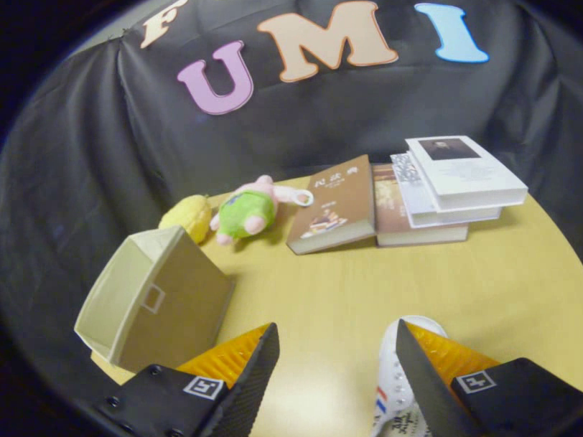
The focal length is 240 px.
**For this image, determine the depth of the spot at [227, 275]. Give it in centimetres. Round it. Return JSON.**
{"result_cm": 49}

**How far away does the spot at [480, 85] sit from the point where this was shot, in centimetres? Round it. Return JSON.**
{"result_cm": 41}

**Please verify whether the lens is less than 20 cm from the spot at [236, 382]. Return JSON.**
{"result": true}

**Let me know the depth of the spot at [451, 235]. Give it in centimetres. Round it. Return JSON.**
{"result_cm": 33}

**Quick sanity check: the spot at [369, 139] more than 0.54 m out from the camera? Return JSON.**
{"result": true}

